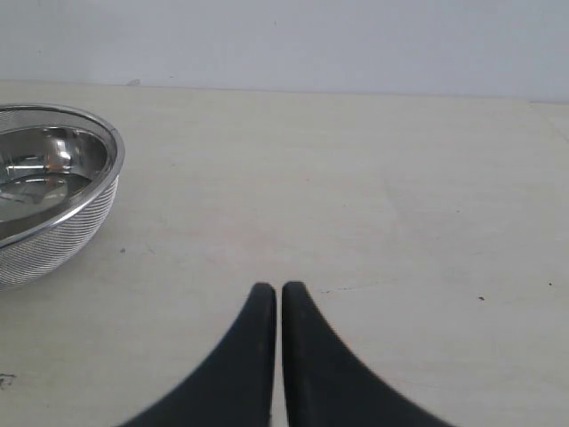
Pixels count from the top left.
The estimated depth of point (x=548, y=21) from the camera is 0.600m.
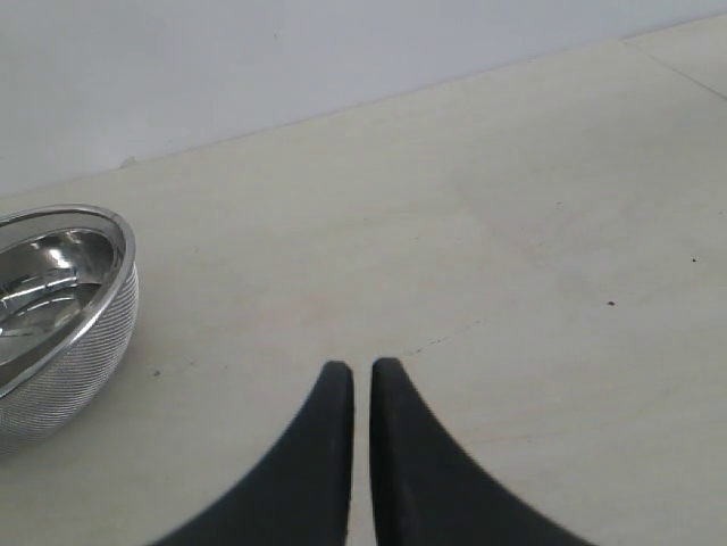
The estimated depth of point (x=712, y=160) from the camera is 0.433m.
